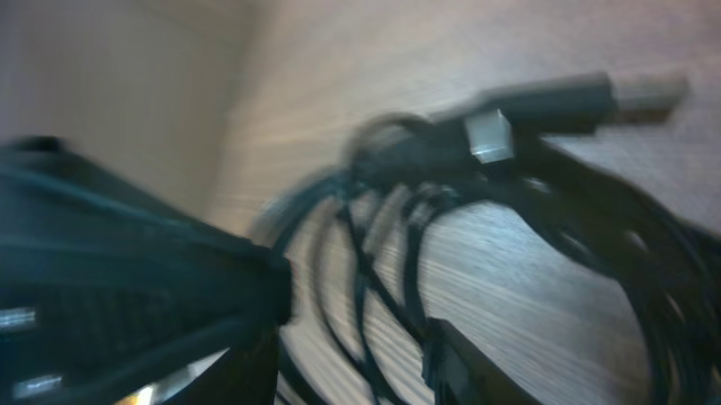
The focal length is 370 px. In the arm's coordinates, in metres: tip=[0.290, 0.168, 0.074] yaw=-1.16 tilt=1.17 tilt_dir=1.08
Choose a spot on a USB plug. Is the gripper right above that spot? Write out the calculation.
USB plug: pixel (637, 91)
Going straight down, the gripper lands at: (545, 339)
Gap right in the picture ≈ 0.051 m
Gap up in the picture ≈ 0.086 m
Picture right, in the arm's axes = (cos(yaw), sin(yaw)) = (cos(-1.16), sin(-1.16)) = (0.399, -0.917)
Picture up, in the arm's axes = (-sin(yaw), cos(yaw)) = (0.917, 0.399)
Move = gap right × picture right + gap up × picture up = 0.051 × (0.399, -0.917) + 0.086 × (0.917, 0.399) = (0.099, -0.012) m
New position = tip + move = (0.290, 0.168) + (0.099, -0.012) = (0.389, 0.156) m
Distance to move = √(0.099² + (-0.012)²) = 0.100 m
Lined up (within 0.02 m)? 0.100 ≥ 0.02, so no
